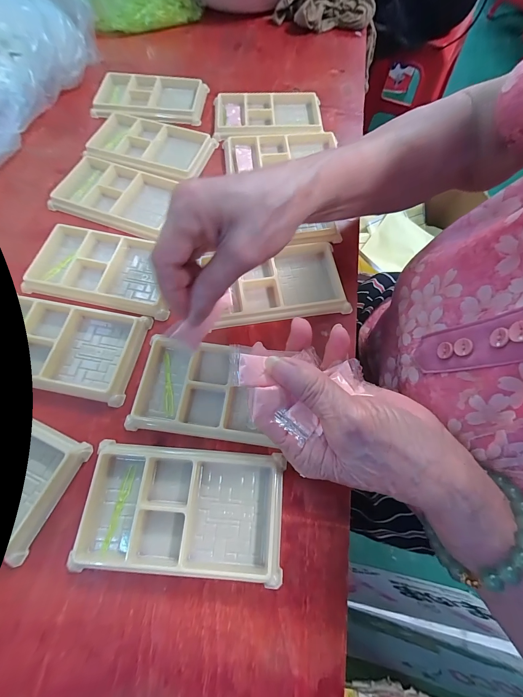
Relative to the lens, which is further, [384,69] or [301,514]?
[384,69]

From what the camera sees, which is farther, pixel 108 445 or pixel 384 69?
pixel 384 69

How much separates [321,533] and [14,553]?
0.668 feet

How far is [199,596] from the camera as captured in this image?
18.6 centimetres

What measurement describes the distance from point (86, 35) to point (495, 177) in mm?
538

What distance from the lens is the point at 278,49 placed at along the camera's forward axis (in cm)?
44.2

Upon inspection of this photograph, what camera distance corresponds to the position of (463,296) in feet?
0.699

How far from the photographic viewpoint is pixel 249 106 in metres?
0.382

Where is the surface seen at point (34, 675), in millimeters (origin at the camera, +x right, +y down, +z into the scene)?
(-134, 193, 170)

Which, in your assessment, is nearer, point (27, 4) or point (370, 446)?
point (370, 446)

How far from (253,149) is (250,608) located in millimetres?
435

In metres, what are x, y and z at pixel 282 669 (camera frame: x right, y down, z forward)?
(0.013, 0.193, 0.173)

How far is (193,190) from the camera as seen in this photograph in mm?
164

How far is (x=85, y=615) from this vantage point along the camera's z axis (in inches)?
7.12

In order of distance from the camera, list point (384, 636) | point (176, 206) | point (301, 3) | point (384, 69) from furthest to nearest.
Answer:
point (384, 69), point (301, 3), point (384, 636), point (176, 206)

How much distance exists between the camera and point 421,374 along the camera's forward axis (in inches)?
9.15

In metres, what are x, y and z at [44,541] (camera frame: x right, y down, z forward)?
(-0.147, 0.131, 0.196)

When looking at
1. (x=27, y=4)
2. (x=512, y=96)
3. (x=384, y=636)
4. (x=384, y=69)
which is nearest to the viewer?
(x=512, y=96)

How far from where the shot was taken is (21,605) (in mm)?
183

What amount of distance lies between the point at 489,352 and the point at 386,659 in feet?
1.205

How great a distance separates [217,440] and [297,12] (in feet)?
2.069

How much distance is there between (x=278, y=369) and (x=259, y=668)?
7.08 inches

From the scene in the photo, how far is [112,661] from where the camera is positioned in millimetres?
173
